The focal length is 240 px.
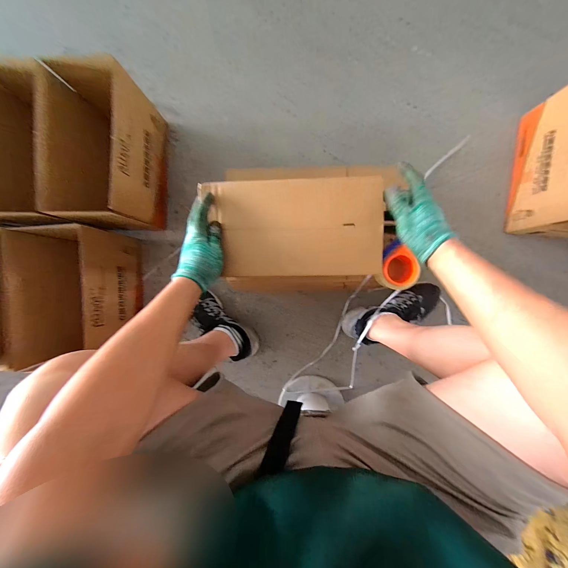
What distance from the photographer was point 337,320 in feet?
2.422

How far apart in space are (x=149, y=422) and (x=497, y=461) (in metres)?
0.436

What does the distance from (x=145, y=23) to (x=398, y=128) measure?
2.853 ft

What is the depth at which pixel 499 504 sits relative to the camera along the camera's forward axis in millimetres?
295

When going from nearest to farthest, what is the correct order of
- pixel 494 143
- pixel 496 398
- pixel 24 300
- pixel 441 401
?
pixel 496 398
pixel 441 401
pixel 24 300
pixel 494 143

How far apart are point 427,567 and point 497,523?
172mm

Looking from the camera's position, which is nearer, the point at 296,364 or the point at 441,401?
the point at 441,401

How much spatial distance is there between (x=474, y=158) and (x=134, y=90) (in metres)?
0.927

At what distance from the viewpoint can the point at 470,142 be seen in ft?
2.232

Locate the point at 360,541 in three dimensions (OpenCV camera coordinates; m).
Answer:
(0.069, 0.230, 0.214)

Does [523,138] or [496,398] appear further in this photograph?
[523,138]

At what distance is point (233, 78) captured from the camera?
29.38 inches

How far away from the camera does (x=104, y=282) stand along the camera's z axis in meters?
0.598

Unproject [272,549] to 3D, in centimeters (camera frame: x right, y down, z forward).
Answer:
(-1.0, 23.4, 21.1)

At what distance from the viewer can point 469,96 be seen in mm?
669

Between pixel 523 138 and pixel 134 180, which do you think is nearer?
pixel 134 180

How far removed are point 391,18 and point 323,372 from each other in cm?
107.9

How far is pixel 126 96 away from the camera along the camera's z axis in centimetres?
56.8

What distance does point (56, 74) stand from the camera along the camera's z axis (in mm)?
570

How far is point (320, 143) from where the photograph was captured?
718 millimetres

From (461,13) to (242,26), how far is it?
0.644m

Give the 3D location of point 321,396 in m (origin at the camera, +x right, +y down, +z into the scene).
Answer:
(0.118, 0.351, 0.746)

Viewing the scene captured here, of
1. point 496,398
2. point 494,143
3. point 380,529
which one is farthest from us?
point 494,143
